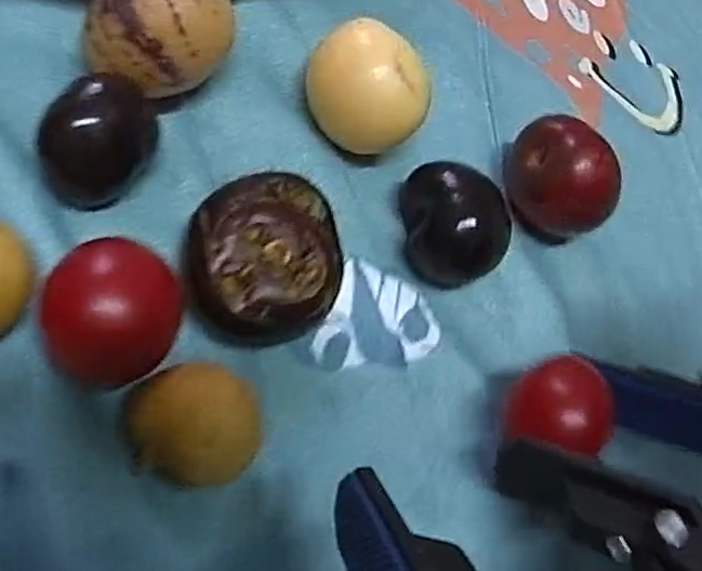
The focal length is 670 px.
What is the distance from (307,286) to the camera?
0.15 meters

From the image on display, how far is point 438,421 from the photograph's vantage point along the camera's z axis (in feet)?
0.59

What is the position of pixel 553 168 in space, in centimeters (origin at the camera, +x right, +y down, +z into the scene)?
(6.5, -3.6, 20.1)

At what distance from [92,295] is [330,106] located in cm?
8.8

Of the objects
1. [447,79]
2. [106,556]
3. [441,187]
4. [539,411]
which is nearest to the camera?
[106,556]

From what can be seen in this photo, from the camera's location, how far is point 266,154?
0.604 ft

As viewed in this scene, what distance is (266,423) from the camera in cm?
15.7

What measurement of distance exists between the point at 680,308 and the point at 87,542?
23.2 cm

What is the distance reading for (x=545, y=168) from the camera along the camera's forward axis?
0.20 metres

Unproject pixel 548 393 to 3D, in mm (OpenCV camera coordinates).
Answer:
(50, 25, 159)

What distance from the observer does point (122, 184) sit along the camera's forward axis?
0.501ft

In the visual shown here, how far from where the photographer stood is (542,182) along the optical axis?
0.667 feet

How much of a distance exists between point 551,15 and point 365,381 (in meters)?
0.20

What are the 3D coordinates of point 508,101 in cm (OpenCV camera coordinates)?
(6.2, -6.8, 24.1)

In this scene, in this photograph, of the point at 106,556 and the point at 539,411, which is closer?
the point at 106,556

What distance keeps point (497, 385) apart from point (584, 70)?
161 mm

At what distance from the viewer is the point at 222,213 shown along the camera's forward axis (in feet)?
0.50

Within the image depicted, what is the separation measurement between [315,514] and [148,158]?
0.10 m

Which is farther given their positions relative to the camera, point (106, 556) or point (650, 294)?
point (650, 294)

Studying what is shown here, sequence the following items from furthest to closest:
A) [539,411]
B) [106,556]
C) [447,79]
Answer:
[447,79] → [539,411] → [106,556]

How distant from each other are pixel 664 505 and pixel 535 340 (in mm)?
80

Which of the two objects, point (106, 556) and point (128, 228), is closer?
point (106, 556)

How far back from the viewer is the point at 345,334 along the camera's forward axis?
0.578 feet
